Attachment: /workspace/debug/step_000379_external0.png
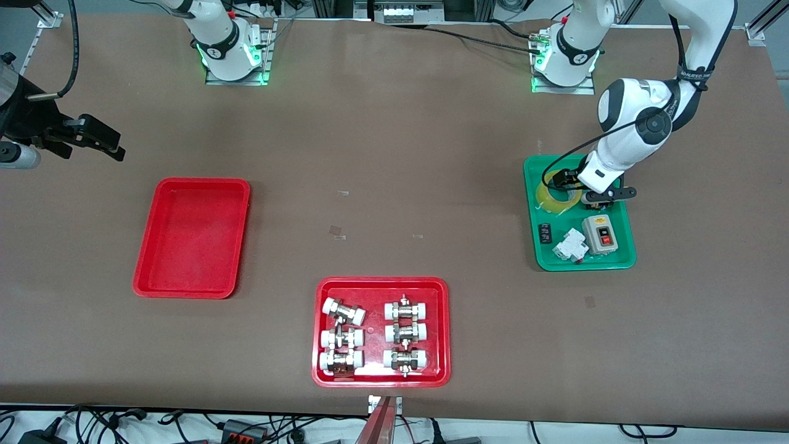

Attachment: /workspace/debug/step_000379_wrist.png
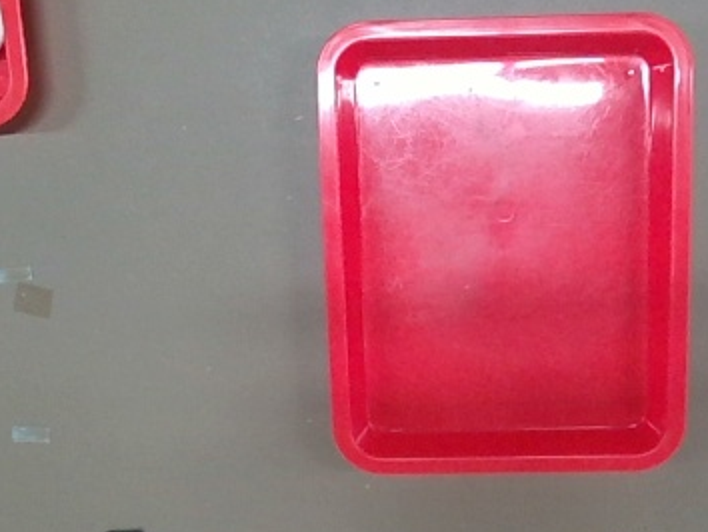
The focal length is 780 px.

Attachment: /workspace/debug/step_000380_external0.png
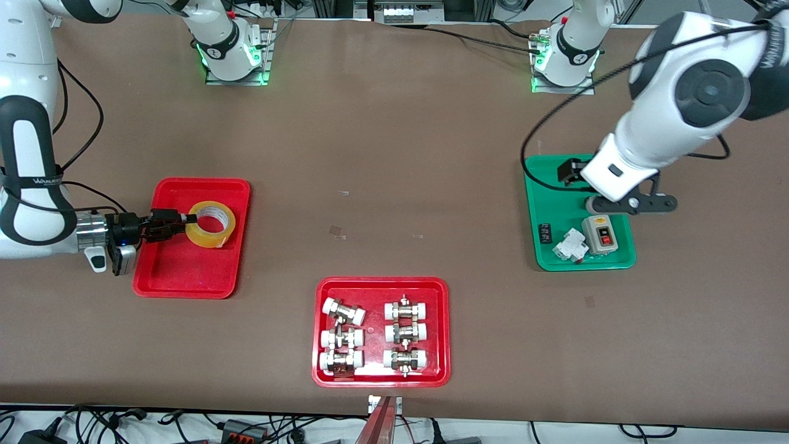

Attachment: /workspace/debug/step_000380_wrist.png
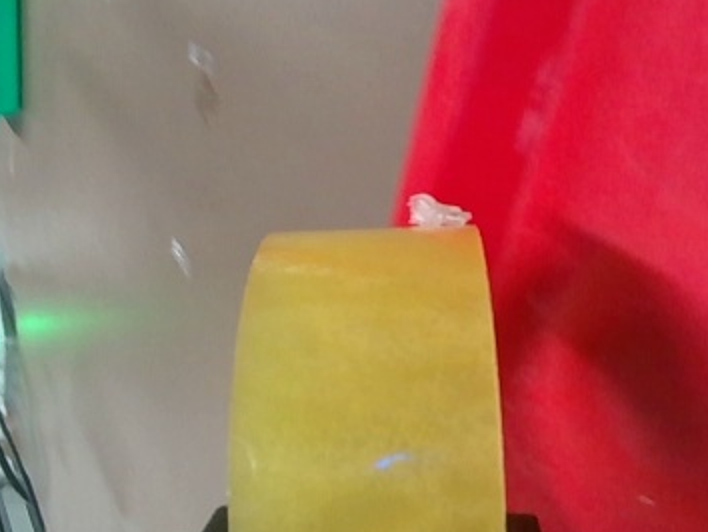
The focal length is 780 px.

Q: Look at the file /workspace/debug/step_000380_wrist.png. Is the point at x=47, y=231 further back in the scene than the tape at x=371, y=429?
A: yes
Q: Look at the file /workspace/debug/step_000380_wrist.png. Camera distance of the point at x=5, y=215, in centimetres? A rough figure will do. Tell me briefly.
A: Depth: 110 cm.
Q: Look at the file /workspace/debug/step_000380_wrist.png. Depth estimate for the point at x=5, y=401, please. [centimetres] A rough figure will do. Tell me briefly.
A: The depth is 122 cm.
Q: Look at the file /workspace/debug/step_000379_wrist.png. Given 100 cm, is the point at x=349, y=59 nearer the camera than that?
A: yes
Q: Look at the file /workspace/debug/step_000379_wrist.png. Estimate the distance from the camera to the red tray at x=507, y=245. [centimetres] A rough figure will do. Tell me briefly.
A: Depth: 58 cm.
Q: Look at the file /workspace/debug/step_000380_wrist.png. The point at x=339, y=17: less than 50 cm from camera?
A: yes
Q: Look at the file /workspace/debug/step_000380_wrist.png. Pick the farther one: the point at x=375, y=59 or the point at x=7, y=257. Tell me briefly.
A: The point at x=7, y=257, it's more distant.
